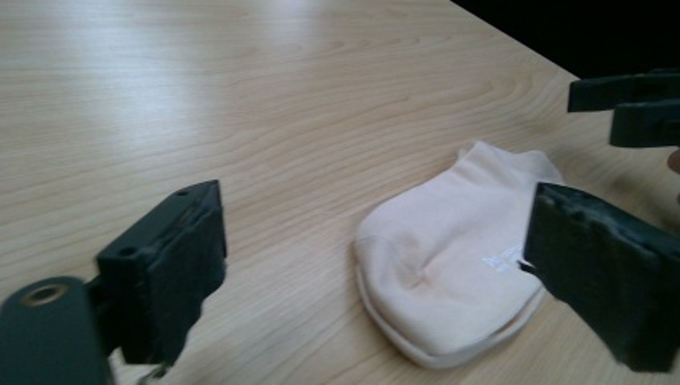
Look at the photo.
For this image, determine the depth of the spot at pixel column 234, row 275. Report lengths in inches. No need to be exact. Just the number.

6

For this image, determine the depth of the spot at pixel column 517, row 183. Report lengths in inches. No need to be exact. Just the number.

9

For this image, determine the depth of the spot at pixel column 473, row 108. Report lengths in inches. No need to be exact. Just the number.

12

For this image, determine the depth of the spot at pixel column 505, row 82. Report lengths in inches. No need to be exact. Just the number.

15

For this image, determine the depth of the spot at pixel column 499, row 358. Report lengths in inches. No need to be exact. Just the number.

6

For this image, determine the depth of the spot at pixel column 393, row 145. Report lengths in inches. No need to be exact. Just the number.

9

